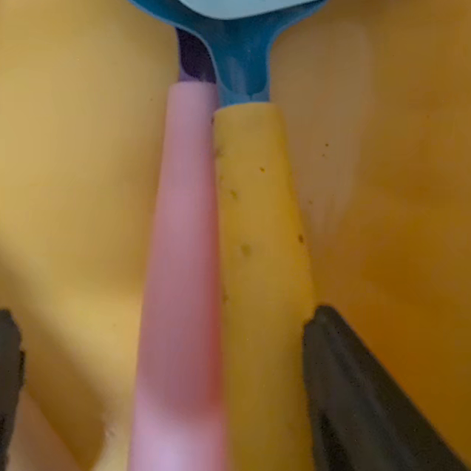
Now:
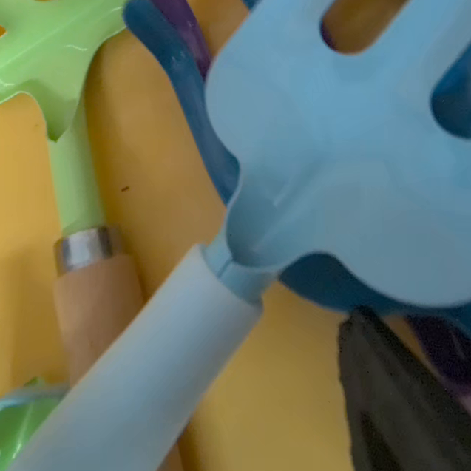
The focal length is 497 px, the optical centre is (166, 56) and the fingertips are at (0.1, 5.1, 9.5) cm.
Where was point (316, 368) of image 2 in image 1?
[86, 41]
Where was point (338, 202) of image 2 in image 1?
out of view
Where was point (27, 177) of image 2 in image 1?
out of view
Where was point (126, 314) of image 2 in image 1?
out of view
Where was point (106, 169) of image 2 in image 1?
out of view
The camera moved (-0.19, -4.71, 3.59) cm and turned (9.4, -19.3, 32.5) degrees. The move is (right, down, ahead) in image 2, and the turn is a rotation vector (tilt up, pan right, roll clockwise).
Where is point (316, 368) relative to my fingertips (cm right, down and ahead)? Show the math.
Same point in image 1: (86, 41)
Lens distortion: small, but non-square pixels can throw off triangulation
Estimated depth ≈ 11.4 cm
Right of the camera ≈ 3.5 cm
Down from the camera ≈ 6.7 cm
From the fingertips = (right, down, depth) − fingertips = (3.5, 6.7, 11.4) − (0.1, 5.1, 9.5) = (3.4, 1.6, 1.9) cm
Would closing now pinch that exact spot? no
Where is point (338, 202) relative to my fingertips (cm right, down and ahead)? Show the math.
Same point in image 1: out of view, so can't triangulate
Estimated depth ≈ 9.3 cm
Right of the camera ≈ 3.3 cm
Down from the camera ≈ 2.6 cm
From the fingertips = (right, down, depth) − fingertips = (3.3, 2.6, 9.3) − (0.1, 5.1, 9.5) = (3.2, -2.5, -0.2) cm
Would closing now pinch that exact spot? no
